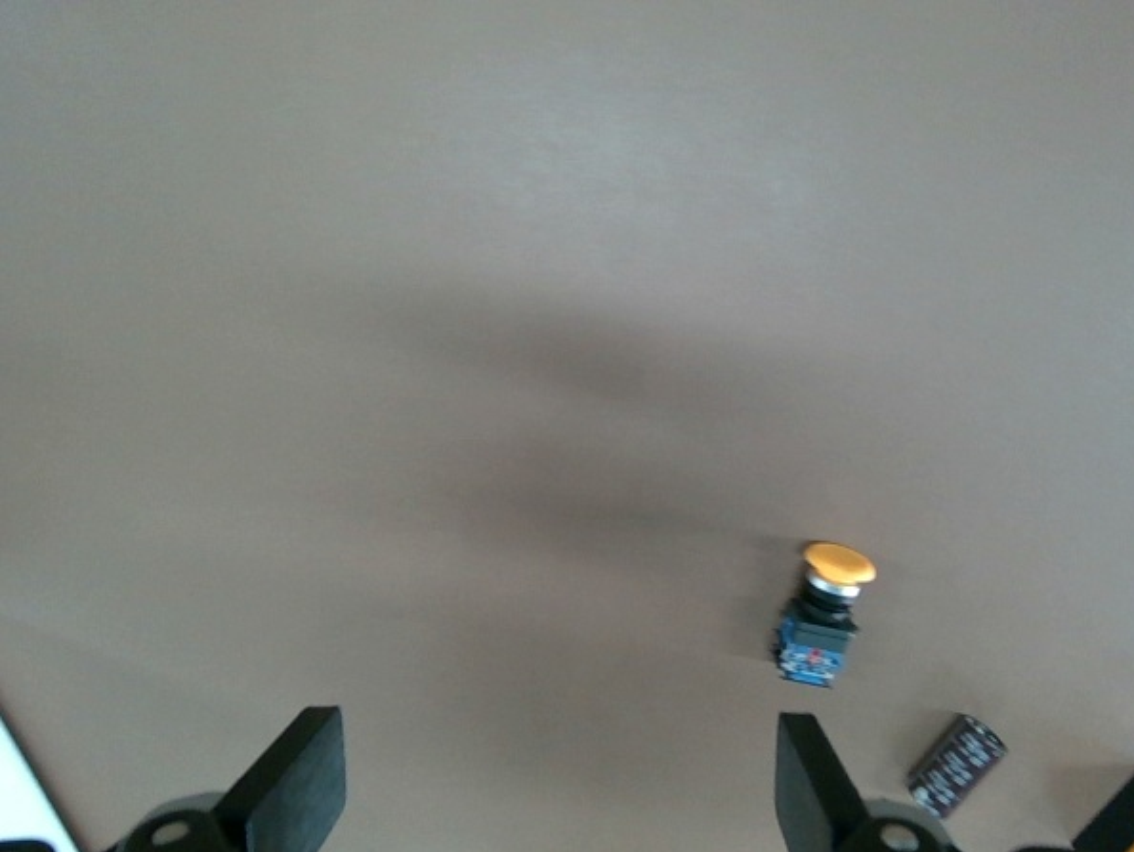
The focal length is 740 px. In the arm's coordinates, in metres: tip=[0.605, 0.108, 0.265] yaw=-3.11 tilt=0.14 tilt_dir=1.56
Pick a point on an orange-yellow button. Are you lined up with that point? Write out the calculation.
Orange-yellow button: at (825, 612)
Going straight down, the gripper lands at: (594, 449)
Gap right in the picture ≈ 0.131 m
Gap up in the picture ≈ -0.093 m
Picture right, in the arm's axes = (cos(yaw), sin(yaw)) = (cos(-3.11), sin(-3.11)) = (-1.000, -0.032)
Picture up, in the arm's axes = (-sin(yaw), cos(yaw)) = (0.032, -1.000)
Move = gap right × picture right + gap up × picture up = 0.131 × (-1.000, -0.032) + (-0.093) × (0.032, -1.000) = (-0.134, 0.089) m
Target = tip + move = (0.605, 0.108) + (-0.134, 0.089) = (0.471, 0.197) m
Distance to move = √((-0.134)² + 0.089²) = 0.161 m
Lined up (within 0.02 m)? 0.161 ≥ 0.02, so no
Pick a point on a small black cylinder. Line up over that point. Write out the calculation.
Small black cylinder: at (955, 763)
Going straight down, the gripper lands at: (594, 449)
Gap right in the picture ≈ 0.220 m
Gap up in the picture ≈ -0.199 m
Picture right, in the arm's axes = (cos(yaw), sin(yaw)) = (cos(-3.11), sin(-3.11)) = (-1.000, -0.032)
Picture up, in the arm's axes = (-sin(yaw), cos(yaw)) = (0.032, -1.000)
Move = gap right × picture right + gap up × picture up = 0.220 × (-1.000, -0.032) + (-0.199) × (0.032, -1.000) = (-0.226, 0.192) m
Target = tip + move = (0.605, 0.108) + (-0.226, 0.192) = (0.379, 0.300) m
Distance to move = √((-0.226)² + 0.192²) = 0.297 m
Lined up to begin with (within 0.02 m)? 0.297 ≥ 0.02, so no
